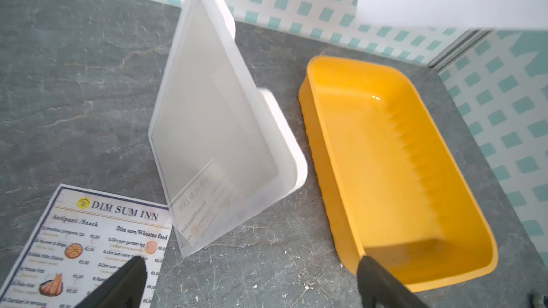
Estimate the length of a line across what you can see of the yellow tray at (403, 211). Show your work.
Real size: about 35.7 cm
Opposite edges: (366, 62), (427, 289)
Size in pixels = sqrt((427 - 366)^2 + (289 - 62)^2) = 235 px
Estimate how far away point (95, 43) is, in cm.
36.1
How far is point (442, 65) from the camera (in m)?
0.67
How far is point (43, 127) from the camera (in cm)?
28.3
